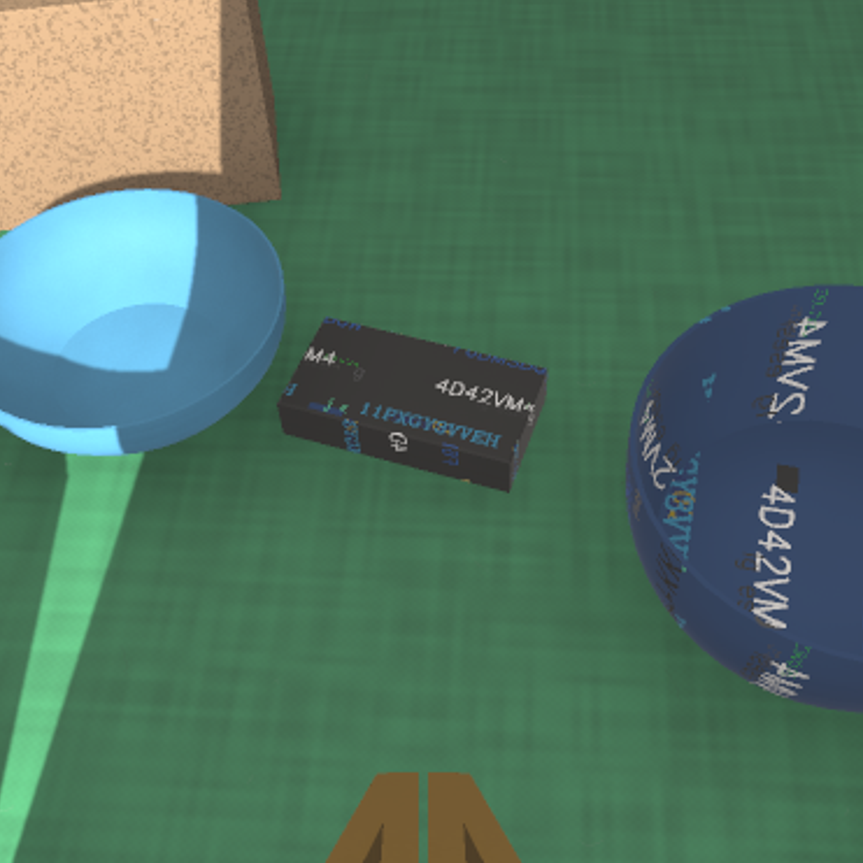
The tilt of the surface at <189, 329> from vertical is 90°.
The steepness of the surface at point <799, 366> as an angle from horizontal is 73°.
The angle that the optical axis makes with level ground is 51°.
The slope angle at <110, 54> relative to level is 90°.
